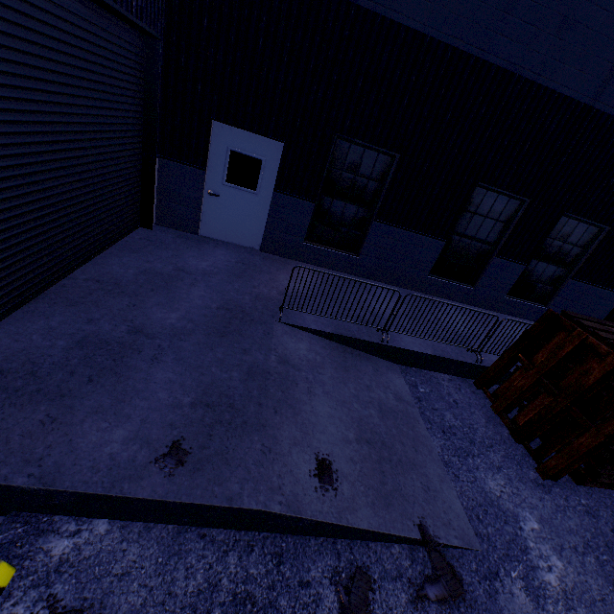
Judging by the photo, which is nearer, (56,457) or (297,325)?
(56,457)

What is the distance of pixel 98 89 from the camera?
4355 millimetres

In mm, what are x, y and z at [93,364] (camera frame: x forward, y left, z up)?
(3416, 2375, -635)

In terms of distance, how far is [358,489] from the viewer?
3230mm

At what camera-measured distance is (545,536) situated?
365 cm

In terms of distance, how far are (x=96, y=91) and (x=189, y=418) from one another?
468 cm

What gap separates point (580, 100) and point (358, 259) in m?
5.60

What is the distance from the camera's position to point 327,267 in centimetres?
803

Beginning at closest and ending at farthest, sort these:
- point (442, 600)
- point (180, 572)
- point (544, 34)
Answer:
point (180, 572) → point (442, 600) → point (544, 34)

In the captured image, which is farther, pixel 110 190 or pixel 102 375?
pixel 110 190

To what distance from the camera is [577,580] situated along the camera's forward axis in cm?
331

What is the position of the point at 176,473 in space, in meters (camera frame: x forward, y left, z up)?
(2.69, 1.15, -1.46)

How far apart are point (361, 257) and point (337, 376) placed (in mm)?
4110

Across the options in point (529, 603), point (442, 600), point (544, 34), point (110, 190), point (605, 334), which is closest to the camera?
point (442, 600)

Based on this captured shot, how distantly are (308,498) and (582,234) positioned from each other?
969 cm

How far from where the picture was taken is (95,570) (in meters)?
2.31

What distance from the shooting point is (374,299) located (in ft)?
23.7

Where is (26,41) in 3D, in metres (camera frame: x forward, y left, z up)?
(3.07, 2.81, 2.65)

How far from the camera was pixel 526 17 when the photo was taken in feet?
18.7

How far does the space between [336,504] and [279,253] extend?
5.88 meters

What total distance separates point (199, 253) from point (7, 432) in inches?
180

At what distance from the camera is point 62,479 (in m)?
2.42

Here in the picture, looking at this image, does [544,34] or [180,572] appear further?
[544,34]
